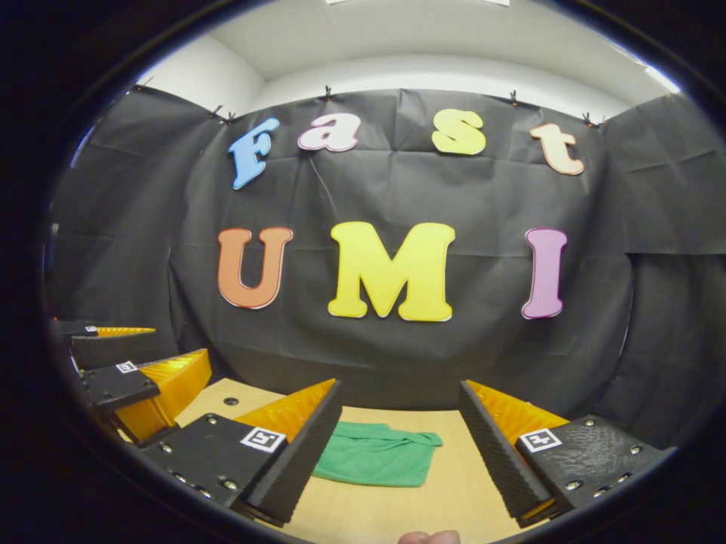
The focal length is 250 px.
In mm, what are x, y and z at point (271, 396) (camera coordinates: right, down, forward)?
(-313, 443, 646)

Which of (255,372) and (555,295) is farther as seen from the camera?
(255,372)

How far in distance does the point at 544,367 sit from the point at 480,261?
0.441 metres

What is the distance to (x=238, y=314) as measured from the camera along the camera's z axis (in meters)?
0.696

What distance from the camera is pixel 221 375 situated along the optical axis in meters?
0.701

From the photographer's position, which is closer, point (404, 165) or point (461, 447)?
point (461, 447)

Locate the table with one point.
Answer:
(444,498)

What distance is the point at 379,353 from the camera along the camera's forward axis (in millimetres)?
630

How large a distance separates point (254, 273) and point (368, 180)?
1.534 feet

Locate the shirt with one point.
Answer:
(376, 463)

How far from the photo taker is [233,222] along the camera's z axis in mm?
724

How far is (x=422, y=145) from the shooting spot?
672 mm

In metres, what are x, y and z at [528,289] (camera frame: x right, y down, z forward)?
(0.457, 0.052, 0.557)

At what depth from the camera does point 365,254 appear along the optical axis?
2.158ft

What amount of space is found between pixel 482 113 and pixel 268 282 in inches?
39.86

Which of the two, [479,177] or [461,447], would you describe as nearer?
[461,447]

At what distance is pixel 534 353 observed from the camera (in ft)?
1.788

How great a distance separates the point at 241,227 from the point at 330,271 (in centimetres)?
35.5

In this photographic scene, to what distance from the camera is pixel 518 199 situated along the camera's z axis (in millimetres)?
599
